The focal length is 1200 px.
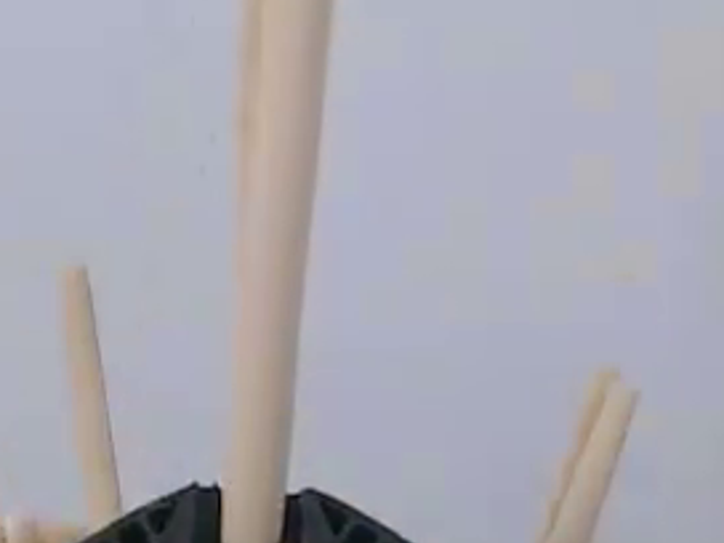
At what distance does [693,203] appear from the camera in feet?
1.217

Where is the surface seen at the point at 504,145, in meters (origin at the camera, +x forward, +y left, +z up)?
(0.376, -0.044, 0.040)

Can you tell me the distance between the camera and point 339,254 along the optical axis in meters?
0.406

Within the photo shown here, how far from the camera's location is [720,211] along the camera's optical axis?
37.0 cm

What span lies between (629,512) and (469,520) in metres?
0.058

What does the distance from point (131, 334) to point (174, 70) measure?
105 millimetres

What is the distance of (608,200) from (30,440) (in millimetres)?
246

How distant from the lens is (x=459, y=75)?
1.211 feet

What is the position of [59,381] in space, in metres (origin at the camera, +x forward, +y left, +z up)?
(0.458, 0.116, -0.042)

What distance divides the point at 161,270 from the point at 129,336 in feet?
0.107

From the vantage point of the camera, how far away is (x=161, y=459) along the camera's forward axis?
463mm

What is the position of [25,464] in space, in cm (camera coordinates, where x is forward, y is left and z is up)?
(47.8, 13.5, -7.7)

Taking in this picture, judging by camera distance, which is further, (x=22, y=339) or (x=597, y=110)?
(x=22, y=339)

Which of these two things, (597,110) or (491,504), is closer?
(597,110)

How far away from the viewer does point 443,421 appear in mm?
427

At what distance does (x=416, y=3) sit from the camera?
0.362 m

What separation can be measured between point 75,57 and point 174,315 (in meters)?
0.098

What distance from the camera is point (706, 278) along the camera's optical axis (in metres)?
0.381

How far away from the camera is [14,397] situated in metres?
0.466

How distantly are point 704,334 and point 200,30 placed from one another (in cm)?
18.9
